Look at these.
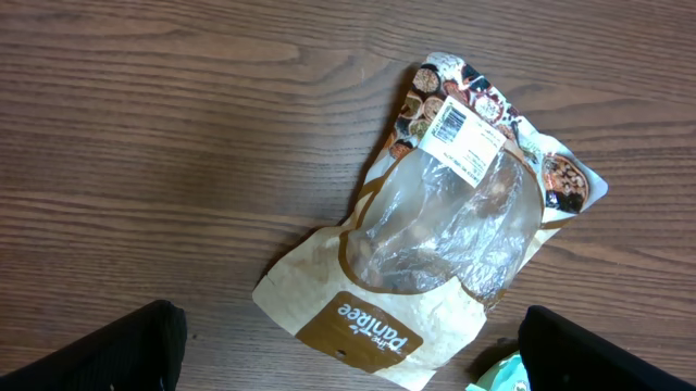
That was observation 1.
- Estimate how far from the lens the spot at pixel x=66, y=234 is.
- 247 millimetres.
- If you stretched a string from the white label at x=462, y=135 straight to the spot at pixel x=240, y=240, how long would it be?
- 170 millimetres.
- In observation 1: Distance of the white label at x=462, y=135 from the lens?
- 217 millimetres.
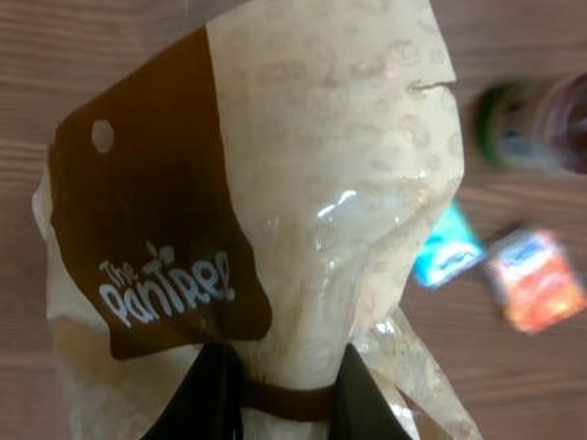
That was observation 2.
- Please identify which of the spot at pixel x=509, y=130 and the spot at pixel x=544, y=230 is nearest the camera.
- The spot at pixel x=509, y=130.
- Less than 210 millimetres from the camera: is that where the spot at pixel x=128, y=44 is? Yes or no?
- No.
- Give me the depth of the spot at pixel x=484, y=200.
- 355 millimetres.
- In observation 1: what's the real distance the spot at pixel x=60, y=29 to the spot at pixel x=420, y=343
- 321 millimetres.
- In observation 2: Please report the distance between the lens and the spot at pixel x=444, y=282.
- 338 millimetres.
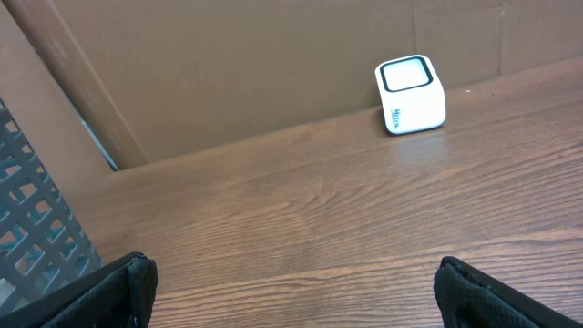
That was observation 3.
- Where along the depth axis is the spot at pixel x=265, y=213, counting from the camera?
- 403 millimetres.
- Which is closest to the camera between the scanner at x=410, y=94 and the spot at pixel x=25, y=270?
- The spot at pixel x=25, y=270.
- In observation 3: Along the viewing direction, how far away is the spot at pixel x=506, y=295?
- 67 millimetres.
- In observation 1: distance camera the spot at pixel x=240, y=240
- 259 millimetres.
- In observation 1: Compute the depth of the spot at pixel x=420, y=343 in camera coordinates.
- 233 millimetres.
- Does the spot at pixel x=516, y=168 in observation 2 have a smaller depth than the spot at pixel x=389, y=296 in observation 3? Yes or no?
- No.
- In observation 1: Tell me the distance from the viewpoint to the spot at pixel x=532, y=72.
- 270 millimetres.
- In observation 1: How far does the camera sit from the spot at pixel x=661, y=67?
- 280 millimetres.
